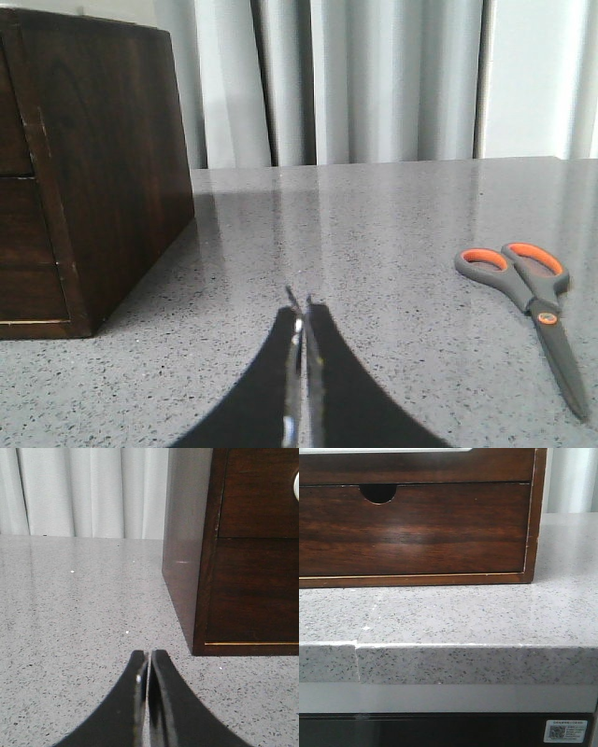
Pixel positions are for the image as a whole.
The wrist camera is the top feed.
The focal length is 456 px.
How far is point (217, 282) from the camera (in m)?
0.38
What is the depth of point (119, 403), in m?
0.25
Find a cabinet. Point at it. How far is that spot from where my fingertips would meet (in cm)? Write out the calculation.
Where the fingertips would meet: at (304, 338), depth ≈ 11.7 cm
Cabinet: at (94, 168), depth ≈ 31.7 cm
Forward = object depth - fingertip depth = 31.7 - 11.7 = 20.0 cm
Right of the fingertips ≈ -14.4 cm
Down from the fingertips ≈ -6.3 cm
Distance = √(forward² + right² + down²) = √(20.0² + (-14.4)² + (-6.3)²) = 25.4 cm
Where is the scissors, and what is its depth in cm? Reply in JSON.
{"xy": [528, 299], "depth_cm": 31.2}
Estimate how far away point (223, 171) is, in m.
0.76
